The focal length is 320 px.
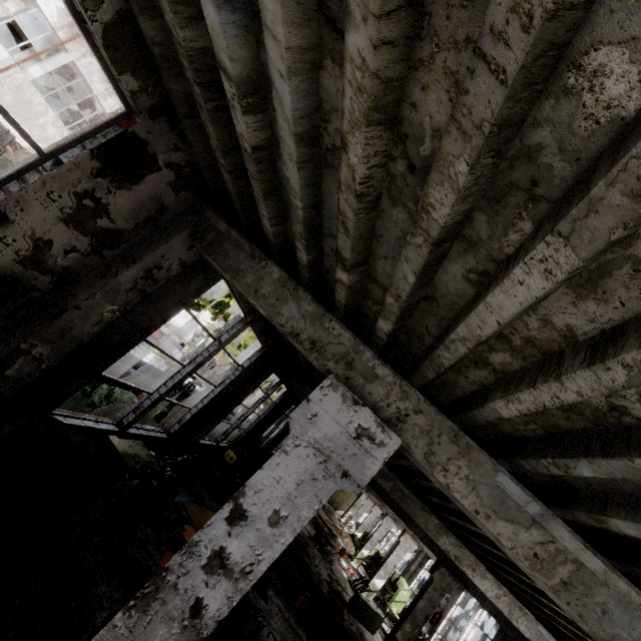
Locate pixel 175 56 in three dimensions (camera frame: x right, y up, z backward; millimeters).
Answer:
(-1148, 2094, -2543)

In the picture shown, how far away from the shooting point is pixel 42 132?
1912 cm

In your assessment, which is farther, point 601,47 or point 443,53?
point 443,53

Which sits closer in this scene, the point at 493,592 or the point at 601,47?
the point at 601,47

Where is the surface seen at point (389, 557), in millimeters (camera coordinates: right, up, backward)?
(3679, -12703, -17188)

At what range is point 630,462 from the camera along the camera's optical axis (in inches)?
65.6

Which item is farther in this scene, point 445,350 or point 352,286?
point 352,286

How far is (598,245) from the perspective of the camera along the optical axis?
3.52 ft

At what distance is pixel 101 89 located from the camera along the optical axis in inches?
779

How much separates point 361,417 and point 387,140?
2.08 metres

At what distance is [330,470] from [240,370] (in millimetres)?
6150

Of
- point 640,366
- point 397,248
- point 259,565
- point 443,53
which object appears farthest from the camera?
point 259,565

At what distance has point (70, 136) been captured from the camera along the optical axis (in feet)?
8.78

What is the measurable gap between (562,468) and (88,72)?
90.1ft

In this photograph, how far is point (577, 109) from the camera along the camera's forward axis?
1.01 m

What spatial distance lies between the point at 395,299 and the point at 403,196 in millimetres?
763

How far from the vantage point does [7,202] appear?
8.27 ft

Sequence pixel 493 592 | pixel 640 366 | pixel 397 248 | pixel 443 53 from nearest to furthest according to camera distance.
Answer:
pixel 443 53 < pixel 640 366 < pixel 397 248 < pixel 493 592

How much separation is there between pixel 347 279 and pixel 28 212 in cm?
271

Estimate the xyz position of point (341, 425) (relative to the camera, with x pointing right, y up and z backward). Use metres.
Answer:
(0.18, -0.89, -2.74)

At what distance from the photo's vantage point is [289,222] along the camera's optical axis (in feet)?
10.5

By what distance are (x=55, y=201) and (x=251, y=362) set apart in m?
6.08

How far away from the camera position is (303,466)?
2615 millimetres
